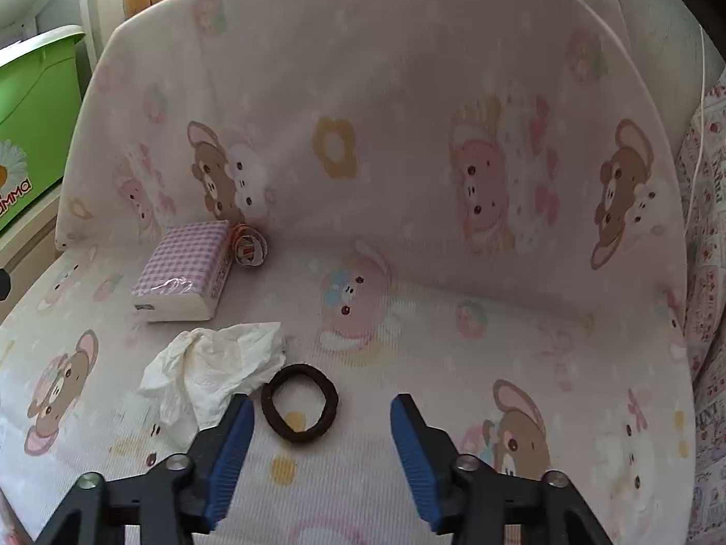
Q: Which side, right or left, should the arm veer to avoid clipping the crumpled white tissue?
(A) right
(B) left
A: A
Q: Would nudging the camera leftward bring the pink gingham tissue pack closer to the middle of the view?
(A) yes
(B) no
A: A
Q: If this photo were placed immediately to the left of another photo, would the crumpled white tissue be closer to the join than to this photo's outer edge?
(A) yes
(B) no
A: B
